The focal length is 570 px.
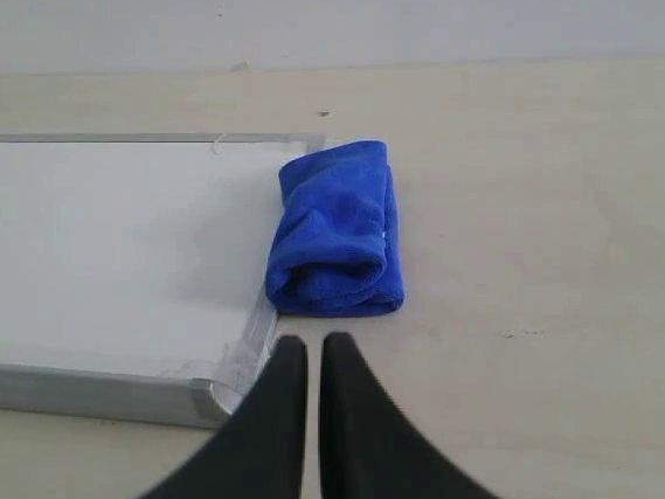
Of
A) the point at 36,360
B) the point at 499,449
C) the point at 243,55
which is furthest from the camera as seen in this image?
the point at 243,55

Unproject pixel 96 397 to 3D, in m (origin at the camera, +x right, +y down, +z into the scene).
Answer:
(-0.127, 0.079, 0.312)

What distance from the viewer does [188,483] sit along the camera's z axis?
0.069 metres

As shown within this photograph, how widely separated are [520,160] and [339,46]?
26.9 cm

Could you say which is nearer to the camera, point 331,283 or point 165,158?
point 331,283

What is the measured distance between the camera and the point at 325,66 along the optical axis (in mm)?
659

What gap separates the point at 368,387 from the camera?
96mm

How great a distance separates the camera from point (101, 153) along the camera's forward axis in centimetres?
54.3

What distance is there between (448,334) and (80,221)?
30.1cm

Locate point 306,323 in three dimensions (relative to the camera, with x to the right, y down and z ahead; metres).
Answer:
(-0.016, 0.046, 0.360)

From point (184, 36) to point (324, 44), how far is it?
0.541ft

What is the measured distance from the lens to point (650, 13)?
58.2 centimetres

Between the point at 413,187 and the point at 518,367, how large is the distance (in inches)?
7.19

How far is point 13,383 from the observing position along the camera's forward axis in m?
0.322

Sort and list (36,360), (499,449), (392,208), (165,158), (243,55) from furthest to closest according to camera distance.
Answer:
(243,55), (165,158), (392,208), (36,360), (499,449)

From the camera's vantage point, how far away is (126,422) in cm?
31.9

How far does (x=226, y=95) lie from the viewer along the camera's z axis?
62.5cm

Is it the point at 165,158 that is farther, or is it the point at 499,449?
the point at 165,158

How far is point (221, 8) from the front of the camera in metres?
0.629

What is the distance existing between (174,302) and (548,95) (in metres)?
0.408

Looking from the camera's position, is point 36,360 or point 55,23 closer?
point 36,360

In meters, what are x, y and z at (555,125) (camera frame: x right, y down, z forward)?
(0.199, -0.111, 0.517)

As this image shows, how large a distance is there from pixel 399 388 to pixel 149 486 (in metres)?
0.135
